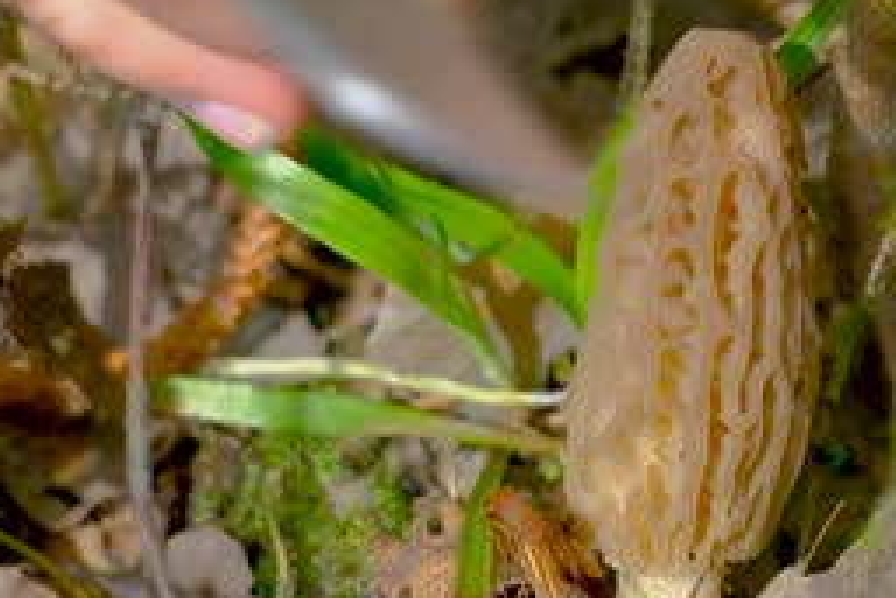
the narrow green leaf @ (330, 414) span across = 6 millimeters
the green grass blade @ (358, 236) span across = 9 millimeters
depth to the thin branch @ (145, 484) = 383 millimeters
depth reading for the narrow green leaf @ (330, 414) = 451 millimeters
